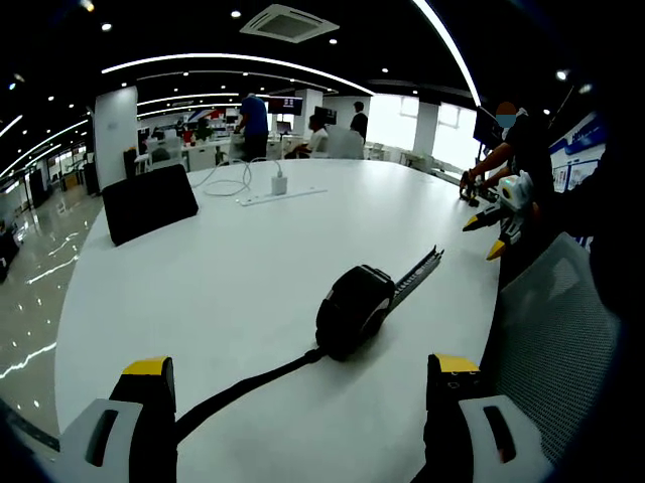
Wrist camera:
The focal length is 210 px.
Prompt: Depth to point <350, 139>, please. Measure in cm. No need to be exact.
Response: approximately 176 centimetres

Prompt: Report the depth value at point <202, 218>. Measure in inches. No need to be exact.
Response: approximately 18 inches

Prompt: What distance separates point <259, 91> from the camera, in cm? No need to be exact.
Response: approximately 538 centimetres

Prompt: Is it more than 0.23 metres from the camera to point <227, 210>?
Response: yes

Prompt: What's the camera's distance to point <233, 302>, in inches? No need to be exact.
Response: approximately 10 inches

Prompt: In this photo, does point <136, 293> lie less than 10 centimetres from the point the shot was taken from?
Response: no

